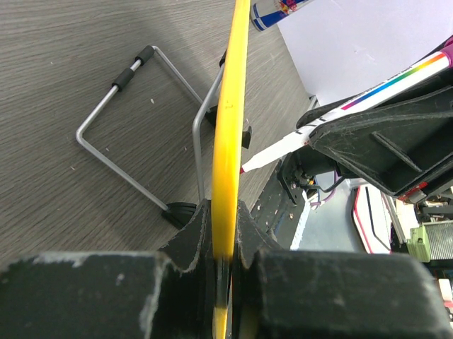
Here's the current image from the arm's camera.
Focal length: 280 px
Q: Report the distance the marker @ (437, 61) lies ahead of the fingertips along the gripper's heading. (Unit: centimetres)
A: about 5.4 cm
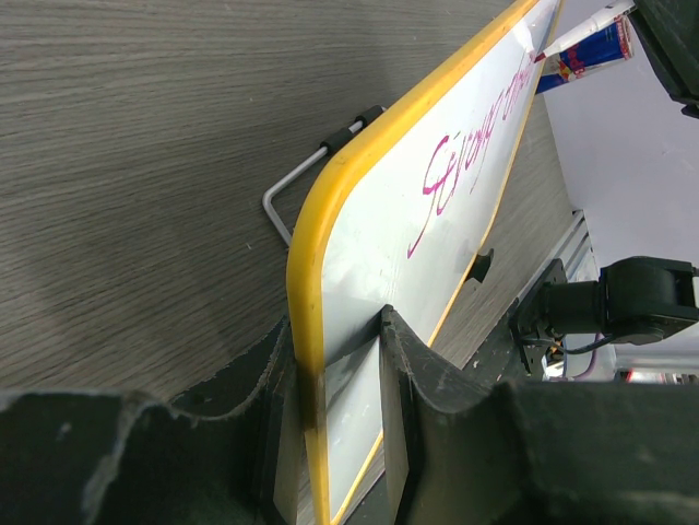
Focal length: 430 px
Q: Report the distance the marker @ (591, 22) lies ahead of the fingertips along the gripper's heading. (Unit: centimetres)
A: about 18.3 cm
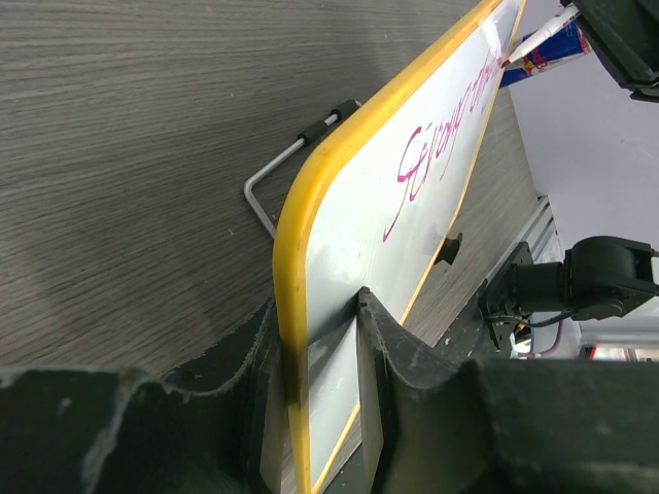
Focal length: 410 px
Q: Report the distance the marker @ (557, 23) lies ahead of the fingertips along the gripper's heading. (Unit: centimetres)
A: about 21.4 cm
